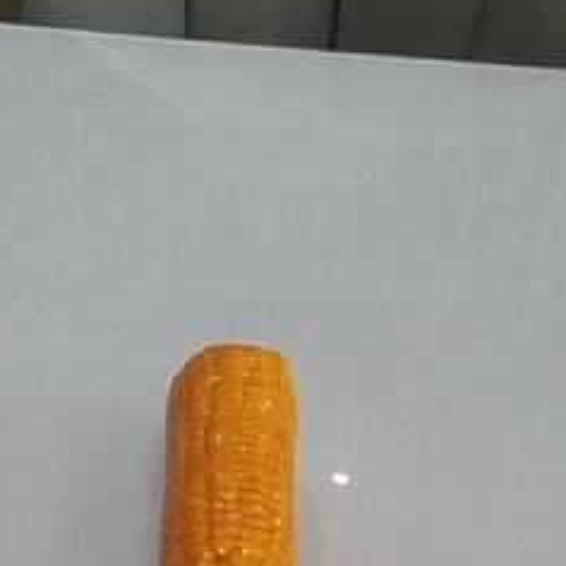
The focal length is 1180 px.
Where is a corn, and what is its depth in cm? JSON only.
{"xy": [233, 416], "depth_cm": 37.1}
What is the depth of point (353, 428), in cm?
44.9
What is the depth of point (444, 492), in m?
0.42
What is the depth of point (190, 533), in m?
0.34
